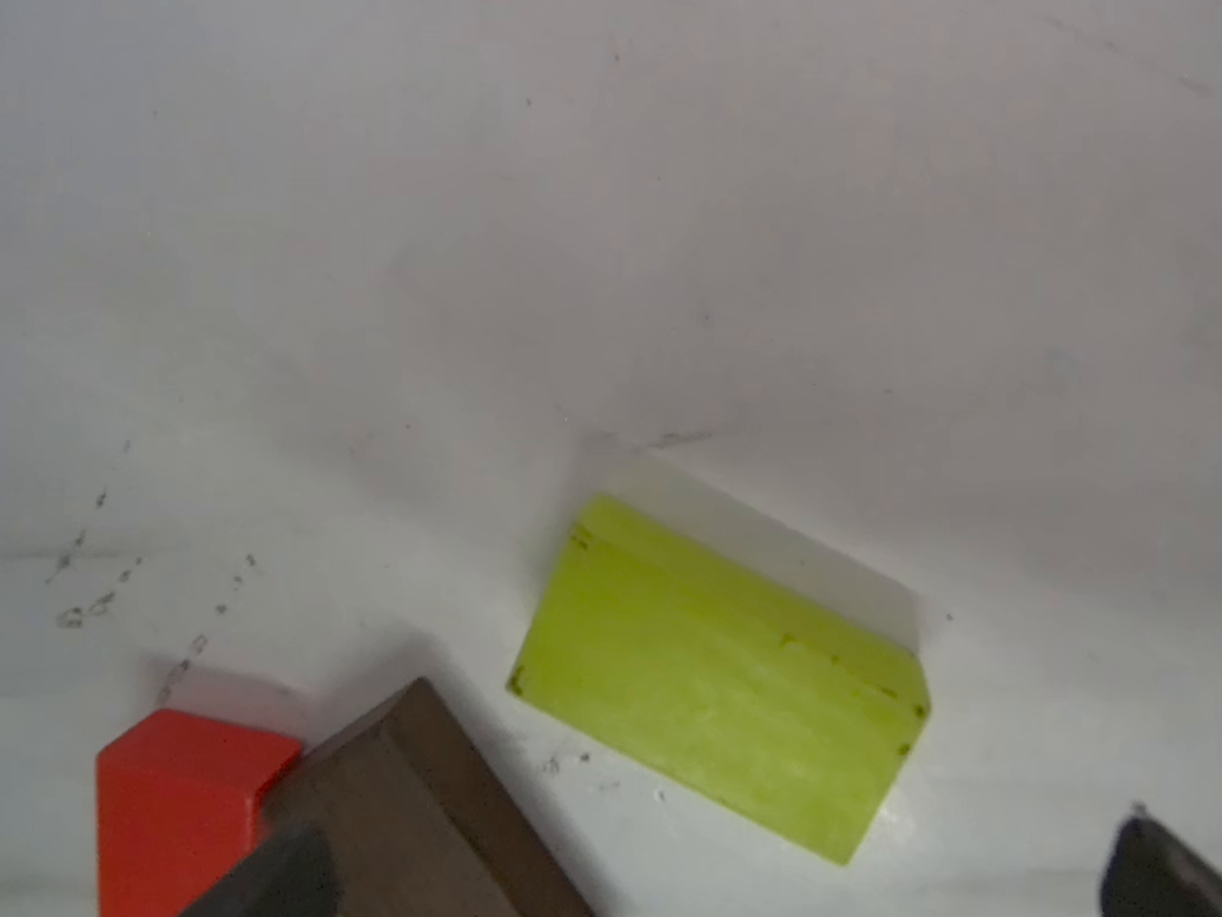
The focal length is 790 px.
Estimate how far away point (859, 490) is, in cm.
12.8
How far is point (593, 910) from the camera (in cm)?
14.8
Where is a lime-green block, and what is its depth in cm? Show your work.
Pixel: (720, 686)
Opposite edges: (547, 590), (899, 771)
Size in the image = √((899 - 547)² + (771 - 590)²) = 396 px
Physical size ≈ 5.9 cm
Distance = focal length · physical size / size in the image = 790 · 5.9 / 396 = 11.8 cm
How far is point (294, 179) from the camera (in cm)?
12.8
